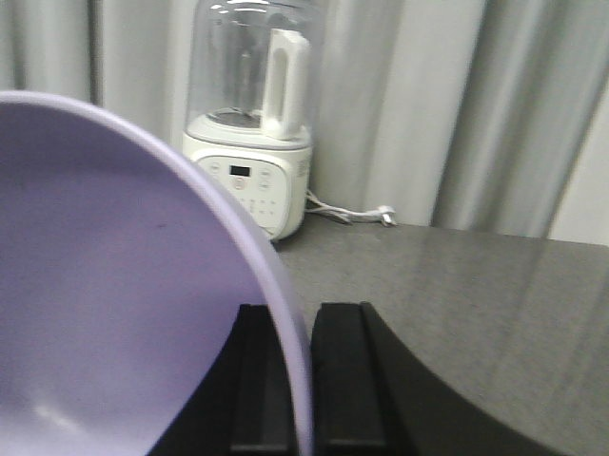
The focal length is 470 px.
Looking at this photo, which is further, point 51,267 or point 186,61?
point 186,61

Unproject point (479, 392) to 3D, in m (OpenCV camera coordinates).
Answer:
(0.190, 0.194, 0.511)

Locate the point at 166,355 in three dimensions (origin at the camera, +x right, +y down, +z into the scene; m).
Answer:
(-0.047, 0.049, 0.163)

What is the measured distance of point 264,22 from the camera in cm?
66.1

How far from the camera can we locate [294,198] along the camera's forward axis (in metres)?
0.72

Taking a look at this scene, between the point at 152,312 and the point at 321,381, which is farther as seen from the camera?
the point at 152,312

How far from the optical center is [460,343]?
0.59 meters

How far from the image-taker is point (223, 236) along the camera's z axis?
0.14m

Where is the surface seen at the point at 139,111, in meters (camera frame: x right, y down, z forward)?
(-0.293, -0.182, 0.848)

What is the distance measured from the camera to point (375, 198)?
906 millimetres

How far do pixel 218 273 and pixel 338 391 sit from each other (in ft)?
0.23

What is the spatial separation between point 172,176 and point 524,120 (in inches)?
34.22

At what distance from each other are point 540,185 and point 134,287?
0.90m

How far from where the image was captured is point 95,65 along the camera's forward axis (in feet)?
2.73

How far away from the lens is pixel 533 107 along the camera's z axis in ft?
2.80

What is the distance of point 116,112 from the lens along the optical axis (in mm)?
809

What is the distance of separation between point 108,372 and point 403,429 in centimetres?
13.3

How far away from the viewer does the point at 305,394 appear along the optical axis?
82mm

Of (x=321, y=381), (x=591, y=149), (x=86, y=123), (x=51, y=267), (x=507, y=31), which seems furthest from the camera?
(x=591, y=149)

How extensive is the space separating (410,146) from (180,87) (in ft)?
1.40

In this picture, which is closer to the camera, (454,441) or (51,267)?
(454,441)

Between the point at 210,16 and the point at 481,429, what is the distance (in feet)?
2.30

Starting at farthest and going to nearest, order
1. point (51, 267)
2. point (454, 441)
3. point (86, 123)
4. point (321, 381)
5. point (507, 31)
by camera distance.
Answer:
point (507, 31) > point (51, 267) > point (86, 123) > point (321, 381) > point (454, 441)
